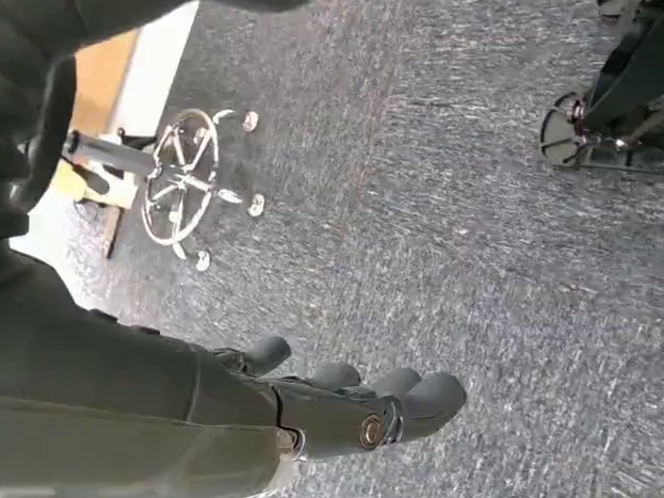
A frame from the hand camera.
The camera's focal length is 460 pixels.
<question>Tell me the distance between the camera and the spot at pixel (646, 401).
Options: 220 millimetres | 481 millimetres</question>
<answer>481 millimetres</answer>
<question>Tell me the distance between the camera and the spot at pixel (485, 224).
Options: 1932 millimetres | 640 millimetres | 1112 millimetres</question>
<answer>640 millimetres</answer>
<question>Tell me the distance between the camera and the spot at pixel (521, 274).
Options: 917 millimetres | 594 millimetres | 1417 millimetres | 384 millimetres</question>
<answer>594 millimetres</answer>
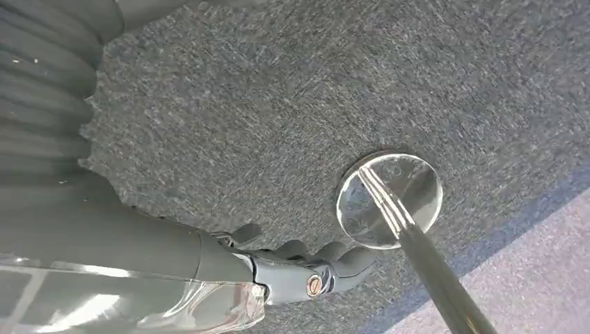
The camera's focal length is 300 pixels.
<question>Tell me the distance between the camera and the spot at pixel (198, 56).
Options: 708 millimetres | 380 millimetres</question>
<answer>708 millimetres</answer>
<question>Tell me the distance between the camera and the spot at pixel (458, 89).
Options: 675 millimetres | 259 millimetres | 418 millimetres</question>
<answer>675 millimetres</answer>
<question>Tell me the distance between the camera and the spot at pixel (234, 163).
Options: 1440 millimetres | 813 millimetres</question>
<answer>813 millimetres</answer>
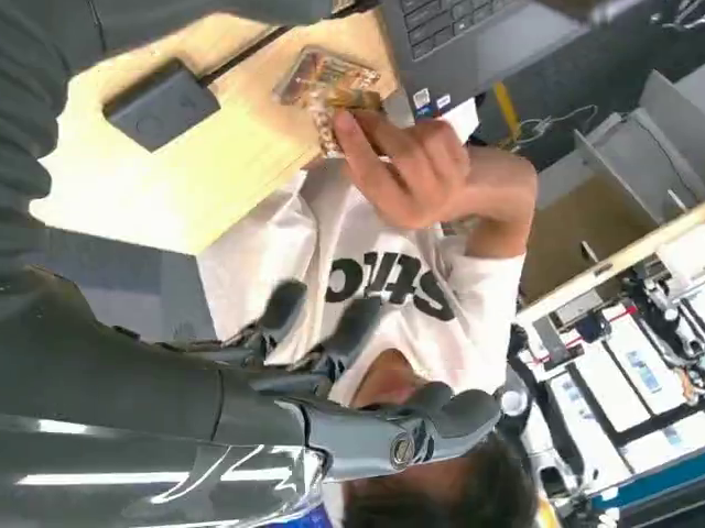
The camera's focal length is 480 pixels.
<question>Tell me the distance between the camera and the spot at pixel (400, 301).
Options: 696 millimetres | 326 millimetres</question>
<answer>696 millimetres</answer>
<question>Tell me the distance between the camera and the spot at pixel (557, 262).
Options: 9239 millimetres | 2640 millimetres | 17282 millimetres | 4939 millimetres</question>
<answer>2640 millimetres</answer>
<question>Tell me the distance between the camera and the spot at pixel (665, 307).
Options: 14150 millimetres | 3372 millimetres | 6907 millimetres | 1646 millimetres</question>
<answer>3372 millimetres</answer>
